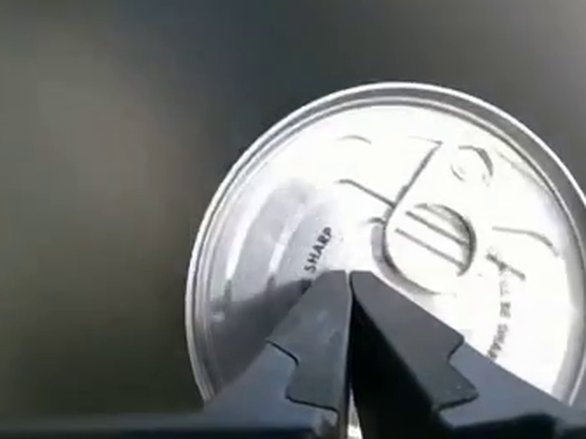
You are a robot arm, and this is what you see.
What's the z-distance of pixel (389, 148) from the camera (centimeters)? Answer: 13.2
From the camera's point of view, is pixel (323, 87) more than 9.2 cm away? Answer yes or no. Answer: yes
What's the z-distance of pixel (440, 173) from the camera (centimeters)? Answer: 13.2
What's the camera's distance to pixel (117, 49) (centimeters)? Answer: 13.6
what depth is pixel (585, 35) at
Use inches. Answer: 6.1
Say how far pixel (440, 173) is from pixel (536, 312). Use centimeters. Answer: 4.0
